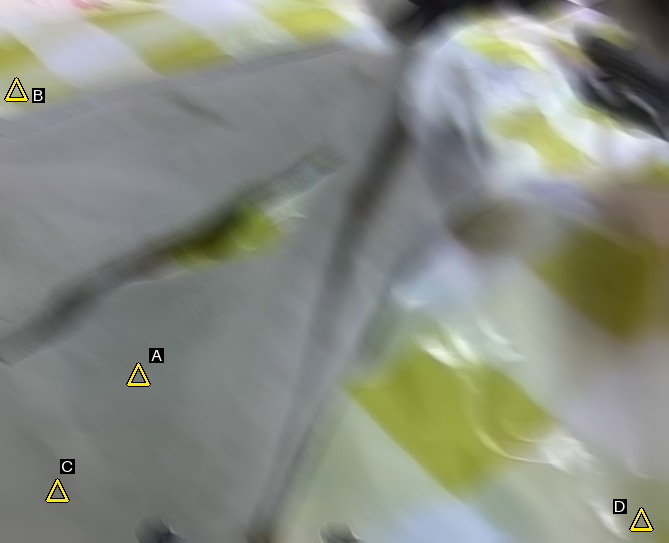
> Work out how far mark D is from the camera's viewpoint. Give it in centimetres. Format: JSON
{"answer_cm": 15.9}
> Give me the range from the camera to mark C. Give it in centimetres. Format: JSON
{"answer_cm": 15.0}
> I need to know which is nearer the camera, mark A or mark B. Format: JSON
{"answer": "mark A"}
